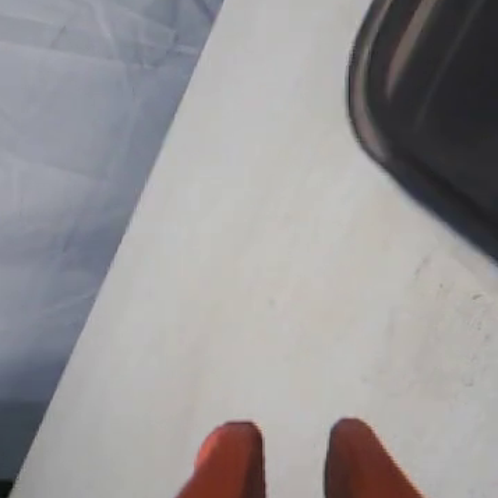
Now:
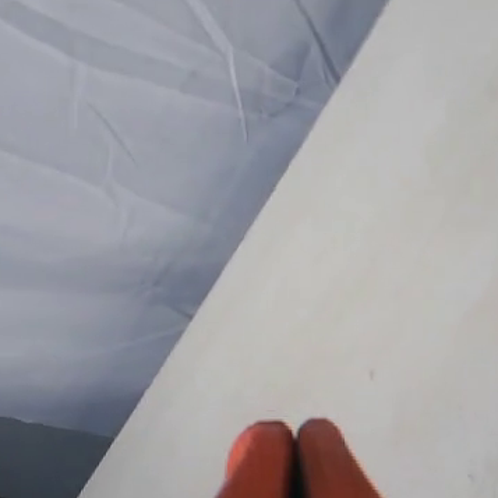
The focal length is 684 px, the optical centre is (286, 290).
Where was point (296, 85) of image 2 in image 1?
[173, 32]
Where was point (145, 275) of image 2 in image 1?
[52, 240]
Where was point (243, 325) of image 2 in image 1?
[154, 275]
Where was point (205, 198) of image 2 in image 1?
[99, 155]
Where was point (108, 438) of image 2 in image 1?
[42, 404]
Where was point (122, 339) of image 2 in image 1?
[40, 307]
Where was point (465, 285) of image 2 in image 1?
[345, 207]
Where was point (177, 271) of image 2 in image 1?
[84, 231]
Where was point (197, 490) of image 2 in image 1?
[133, 437]
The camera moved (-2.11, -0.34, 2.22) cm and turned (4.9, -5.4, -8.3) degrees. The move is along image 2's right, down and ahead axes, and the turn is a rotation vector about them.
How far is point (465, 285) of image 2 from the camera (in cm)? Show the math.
Same point in image 1: (345, 207)
Lens distortion: small
Without the rotation = (345, 207) rotated by (-4.9, 5.4, 8.3) degrees = (417, 279)
Disparity in x = 417 - 465 = -48 px
Pixels from centre = 417 - 286 = 131 px
Depth = (focal length * move right - pixels from centre * move ahead) / disparity = (684 * (-2.11) - 131 * 2.22) / (-48) = (-1443.24 - 290.82) / (-48) = -1734.06 / (-48) = 36.1 cm
